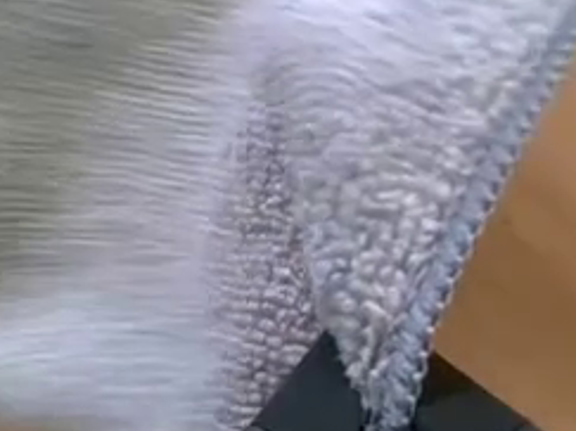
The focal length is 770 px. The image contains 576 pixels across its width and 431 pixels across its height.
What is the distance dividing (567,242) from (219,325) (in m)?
0.084

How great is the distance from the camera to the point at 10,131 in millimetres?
164

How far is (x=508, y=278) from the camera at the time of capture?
17.8 cm

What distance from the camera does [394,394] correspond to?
0.272 feet

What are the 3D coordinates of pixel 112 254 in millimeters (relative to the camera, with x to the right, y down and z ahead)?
(-37, 8, 163)

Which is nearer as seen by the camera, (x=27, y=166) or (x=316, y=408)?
(x=316, y=408)

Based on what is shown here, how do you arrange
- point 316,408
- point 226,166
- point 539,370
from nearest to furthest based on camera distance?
point 316,408 → point 226,166 → point 539,370

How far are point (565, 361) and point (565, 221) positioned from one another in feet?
0.108

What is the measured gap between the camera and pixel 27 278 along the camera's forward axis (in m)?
0.167

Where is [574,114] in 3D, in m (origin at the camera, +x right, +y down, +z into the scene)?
(0.066, -0.023, 0.176)

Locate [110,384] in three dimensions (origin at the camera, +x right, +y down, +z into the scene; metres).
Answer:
(-0.037, 0.035, 0.160)

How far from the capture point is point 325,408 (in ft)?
0.255

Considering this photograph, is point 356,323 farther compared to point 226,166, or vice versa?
point 226,166

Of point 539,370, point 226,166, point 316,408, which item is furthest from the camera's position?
point 539,370

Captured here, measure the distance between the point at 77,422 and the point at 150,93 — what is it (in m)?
0.071

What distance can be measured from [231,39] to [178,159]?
0.026m

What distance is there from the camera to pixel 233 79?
15.1cm

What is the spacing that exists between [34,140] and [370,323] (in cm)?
10.2

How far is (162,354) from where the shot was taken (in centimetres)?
15.7

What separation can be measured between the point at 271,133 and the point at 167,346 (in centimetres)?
5.0

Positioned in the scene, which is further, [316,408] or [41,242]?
[41,242]

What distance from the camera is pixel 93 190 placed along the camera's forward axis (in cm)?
16.4

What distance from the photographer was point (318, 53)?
135mm
